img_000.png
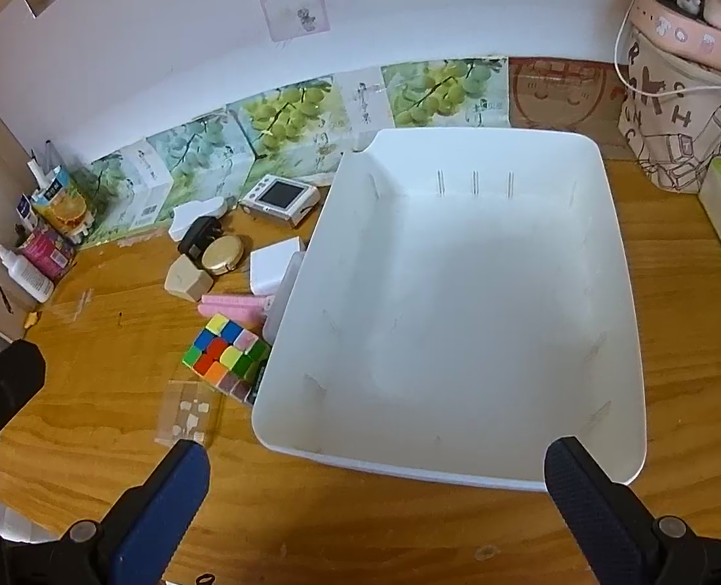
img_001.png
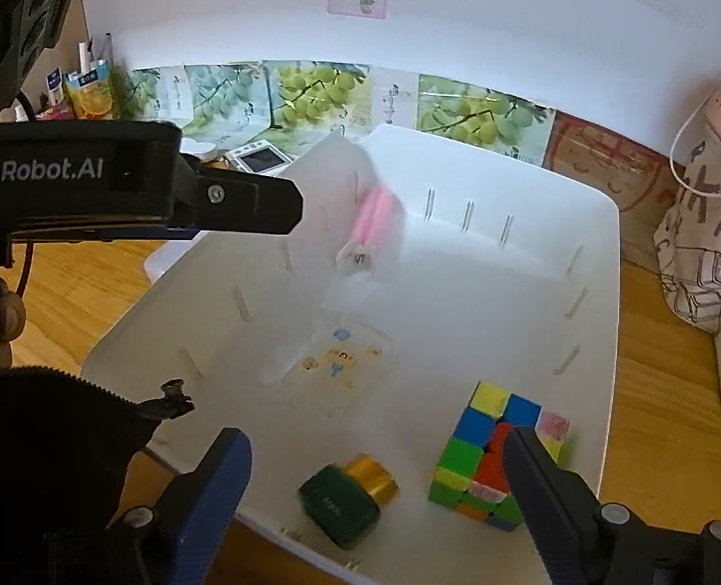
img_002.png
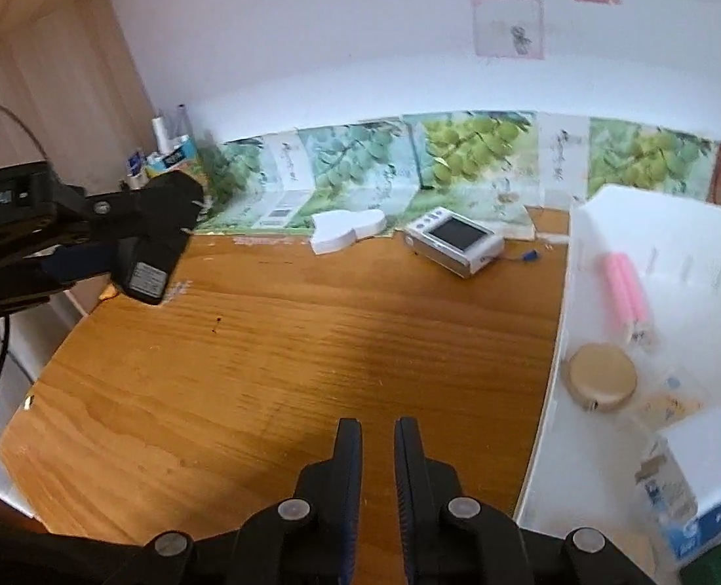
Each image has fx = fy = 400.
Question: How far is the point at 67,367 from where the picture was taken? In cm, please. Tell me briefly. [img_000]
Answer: Approximately 44.8 centimeters.

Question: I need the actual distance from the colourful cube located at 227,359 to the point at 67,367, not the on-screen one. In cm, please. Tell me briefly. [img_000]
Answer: Just about 32.9 centimeters.

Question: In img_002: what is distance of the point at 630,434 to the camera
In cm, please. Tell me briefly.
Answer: Around 21.8 centimeters.

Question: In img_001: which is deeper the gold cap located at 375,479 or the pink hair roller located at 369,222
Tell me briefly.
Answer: I think the pink hair roller.

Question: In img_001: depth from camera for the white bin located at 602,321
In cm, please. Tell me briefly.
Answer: It's 21.4 centimeters away.

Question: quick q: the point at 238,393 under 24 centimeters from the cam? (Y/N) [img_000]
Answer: N

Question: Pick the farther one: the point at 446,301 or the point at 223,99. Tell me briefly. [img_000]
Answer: The point at 223,99 is the farther one.

